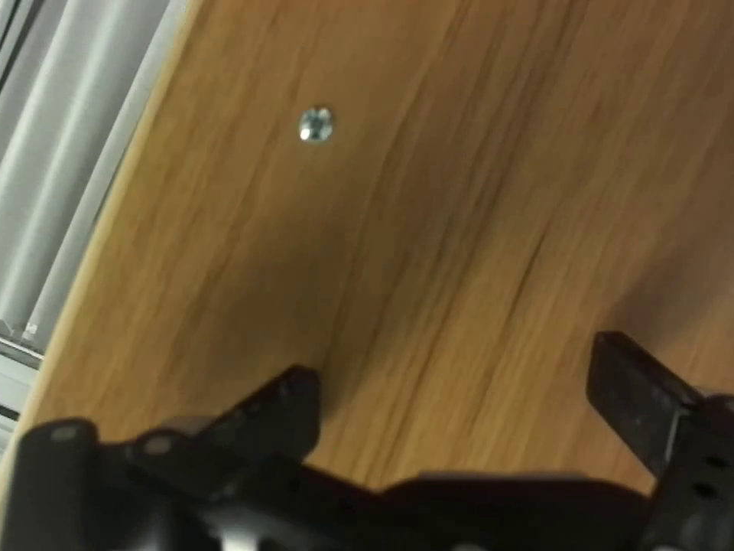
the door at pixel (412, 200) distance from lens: 15.7 centimetres
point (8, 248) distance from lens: 256.0 centimetres
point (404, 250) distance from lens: 15.8 centimetres
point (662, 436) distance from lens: 12.9 centimetres
